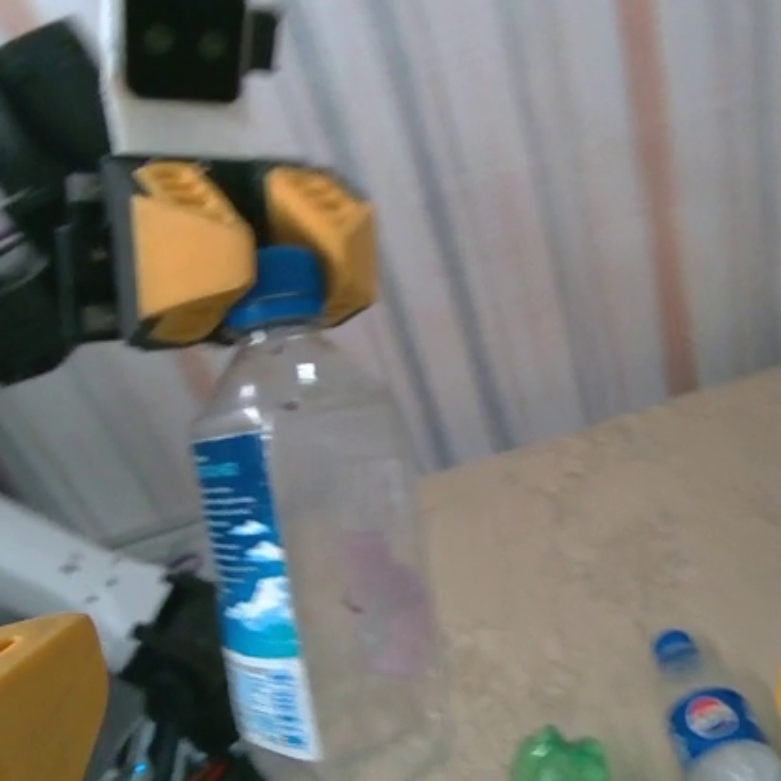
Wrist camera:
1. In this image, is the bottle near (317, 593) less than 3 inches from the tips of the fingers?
No.
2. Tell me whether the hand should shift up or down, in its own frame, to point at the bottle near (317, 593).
Down.
